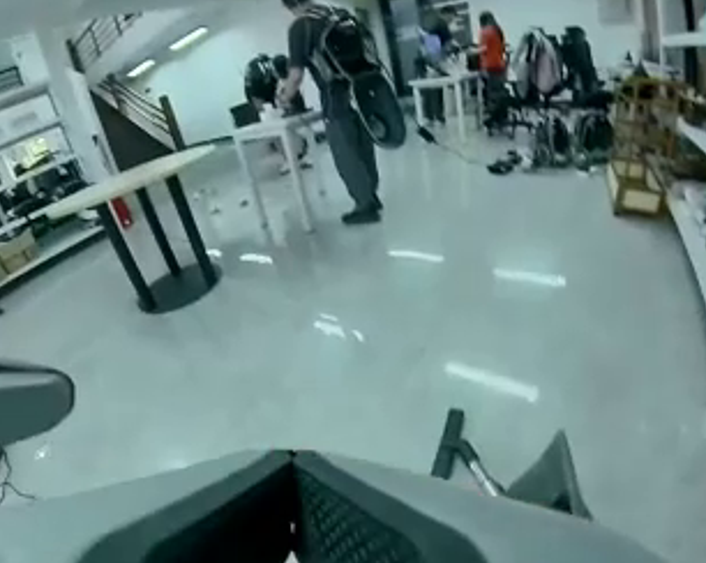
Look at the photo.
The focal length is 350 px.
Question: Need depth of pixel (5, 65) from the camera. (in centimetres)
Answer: 433 centimetres

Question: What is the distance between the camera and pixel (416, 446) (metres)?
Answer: 0.96 metres

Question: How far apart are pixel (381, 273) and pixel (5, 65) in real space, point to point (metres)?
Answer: 8.77 metres

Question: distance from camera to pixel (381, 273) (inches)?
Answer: 71 inches

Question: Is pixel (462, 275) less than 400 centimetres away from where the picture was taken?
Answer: yes

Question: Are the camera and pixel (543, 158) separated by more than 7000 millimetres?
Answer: no

